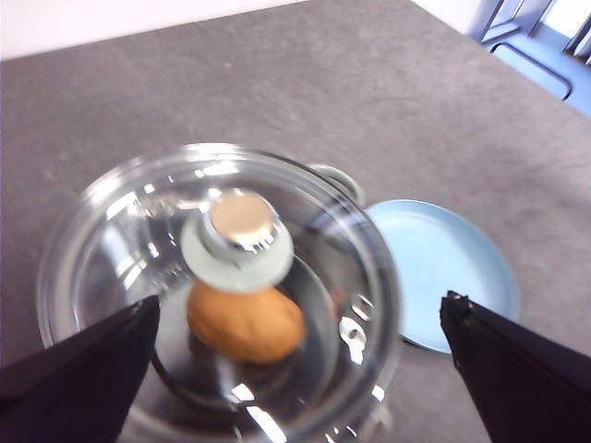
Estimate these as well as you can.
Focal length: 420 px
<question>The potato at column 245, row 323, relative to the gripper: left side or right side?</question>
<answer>left</answer>
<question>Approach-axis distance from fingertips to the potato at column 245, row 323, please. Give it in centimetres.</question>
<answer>14.9</answer>
